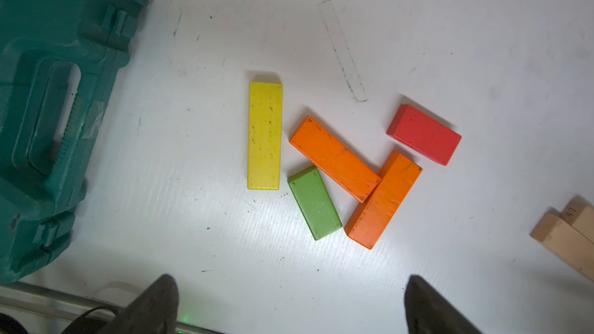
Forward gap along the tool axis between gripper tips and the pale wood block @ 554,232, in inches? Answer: Along the gripper's pointing direction, the pale wood block @ 554,232 lies ahead of the fingertips by 4.9 in.
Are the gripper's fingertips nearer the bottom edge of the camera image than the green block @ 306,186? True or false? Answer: True.
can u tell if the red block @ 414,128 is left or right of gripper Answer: To grasp the red block @ 414,128, the jaws have to slide right.
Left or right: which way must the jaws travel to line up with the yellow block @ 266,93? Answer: From the hand's current position, the yellow block @ 266,93 is to the left.
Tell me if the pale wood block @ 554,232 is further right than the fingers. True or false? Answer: True
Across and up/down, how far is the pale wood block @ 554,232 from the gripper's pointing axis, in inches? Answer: In the tool frame, pointing the fingers straight at the pale wood block @ 554,232 calls for a shift of 10.4 in to the right and 3.8 in down.
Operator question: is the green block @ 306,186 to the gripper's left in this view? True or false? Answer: False
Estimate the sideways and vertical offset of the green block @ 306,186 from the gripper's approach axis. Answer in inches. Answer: To center the green block @ 306,186 on the tool axis, the gripper moves 0.5 in to the right and 1.8 in down.
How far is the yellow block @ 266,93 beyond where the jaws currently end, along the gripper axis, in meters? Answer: The axial distance from the jaws to the yellow block @ 266,93 is 0.148 m.
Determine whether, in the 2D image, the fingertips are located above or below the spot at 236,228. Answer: The fingertips appear below the spot at 236,228 in the 2D image.
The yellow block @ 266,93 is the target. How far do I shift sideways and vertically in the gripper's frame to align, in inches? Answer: The alignment correction needed for the yellow block @ 266,93 in the end effector's frame is 0.8 in to the left and 1.1 in up.
